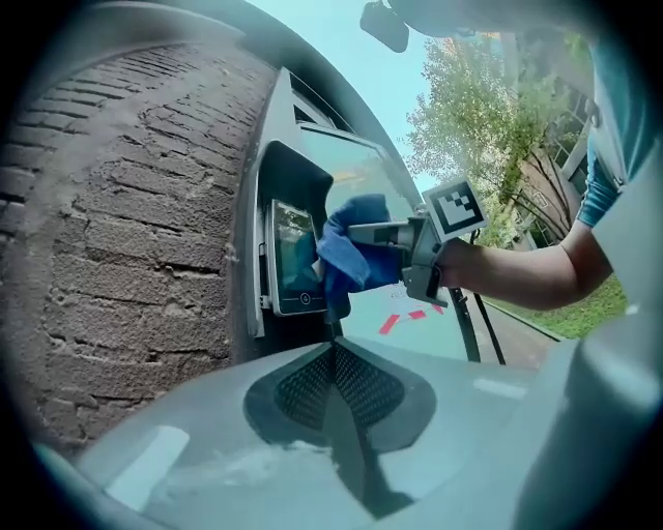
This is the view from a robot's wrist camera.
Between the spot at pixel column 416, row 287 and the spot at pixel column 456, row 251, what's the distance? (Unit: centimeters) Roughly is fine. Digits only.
7

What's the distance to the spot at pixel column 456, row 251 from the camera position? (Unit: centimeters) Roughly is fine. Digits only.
16

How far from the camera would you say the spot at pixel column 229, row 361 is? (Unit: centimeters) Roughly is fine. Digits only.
19

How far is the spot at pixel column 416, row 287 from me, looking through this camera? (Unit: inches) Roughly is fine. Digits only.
8

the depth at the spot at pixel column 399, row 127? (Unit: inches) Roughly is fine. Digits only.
101

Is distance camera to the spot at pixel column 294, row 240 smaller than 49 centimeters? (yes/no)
yes

